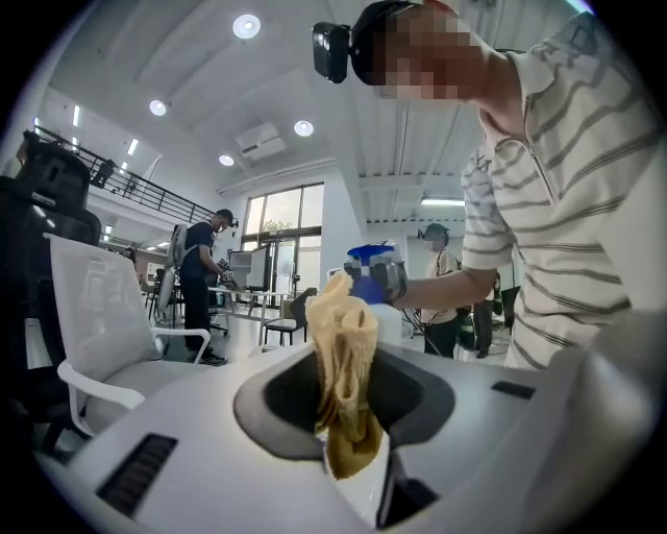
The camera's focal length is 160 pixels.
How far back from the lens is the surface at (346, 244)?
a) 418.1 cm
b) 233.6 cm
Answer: a) 418.1 cm
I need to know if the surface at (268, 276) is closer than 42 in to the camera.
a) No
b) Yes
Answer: a) No
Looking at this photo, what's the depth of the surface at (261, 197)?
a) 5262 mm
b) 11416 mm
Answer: a) 5262 mm
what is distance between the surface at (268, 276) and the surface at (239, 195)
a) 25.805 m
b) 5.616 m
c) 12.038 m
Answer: b) 5.616 m
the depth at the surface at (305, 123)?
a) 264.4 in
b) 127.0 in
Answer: b) 127.0 in
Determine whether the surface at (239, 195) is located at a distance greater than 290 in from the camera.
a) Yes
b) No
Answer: b) No
